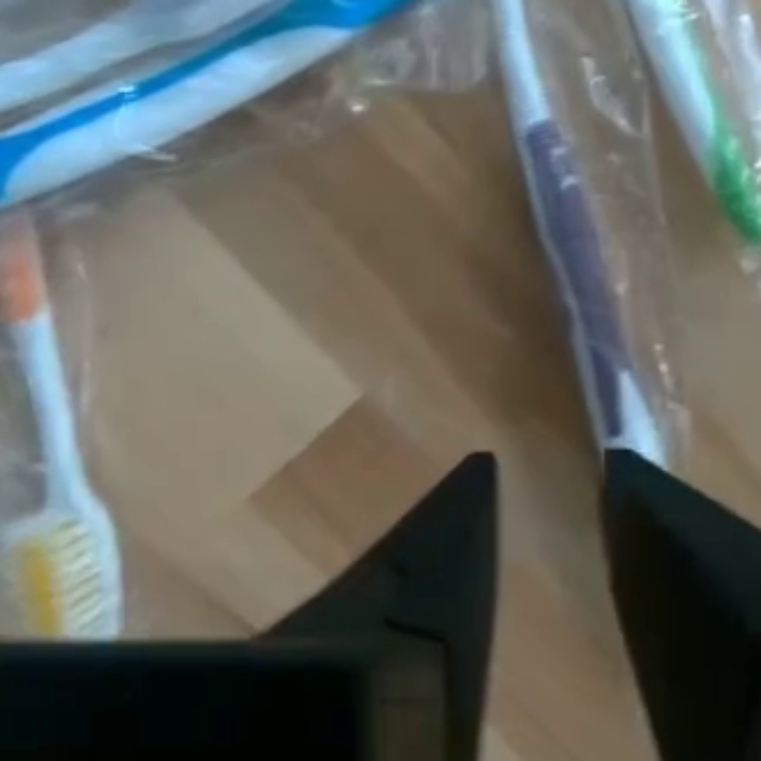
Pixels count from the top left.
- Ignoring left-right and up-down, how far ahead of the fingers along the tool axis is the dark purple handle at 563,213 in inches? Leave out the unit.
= 1.5
